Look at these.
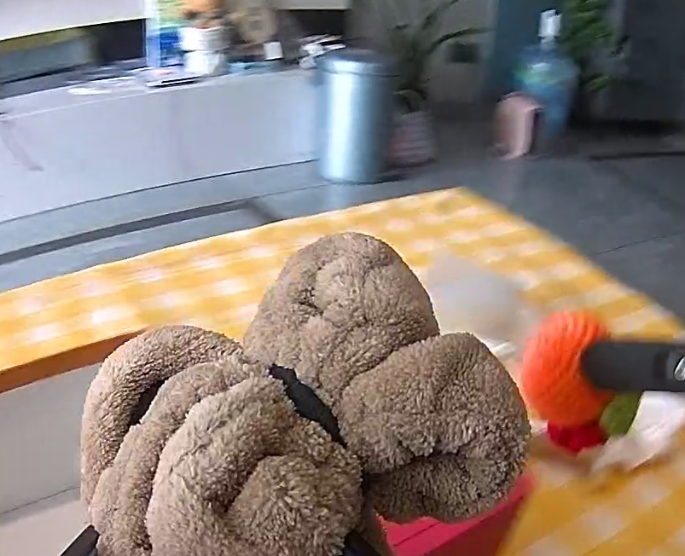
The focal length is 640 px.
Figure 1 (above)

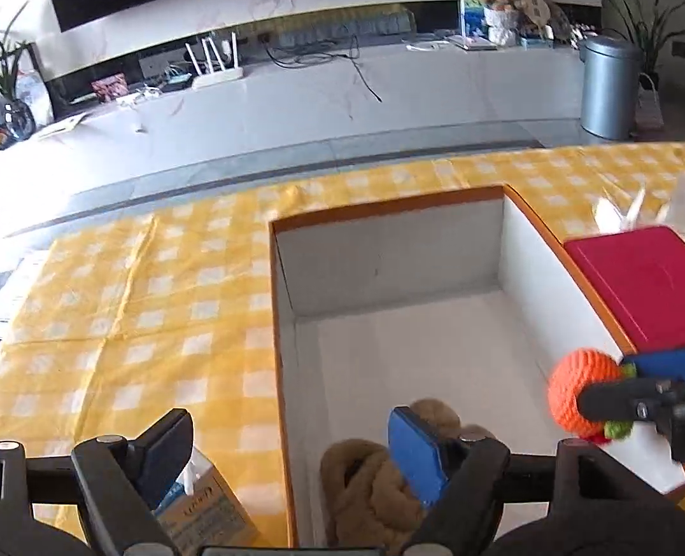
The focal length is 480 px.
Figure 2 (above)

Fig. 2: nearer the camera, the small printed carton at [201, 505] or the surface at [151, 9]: The small printed carton at [201, 505].
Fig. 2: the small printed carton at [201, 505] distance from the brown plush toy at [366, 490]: 0.10 m.
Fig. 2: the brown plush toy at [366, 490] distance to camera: 0.26 m.
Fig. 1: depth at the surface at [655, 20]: 2.66 m.
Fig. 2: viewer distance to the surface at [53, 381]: 0.41 m.
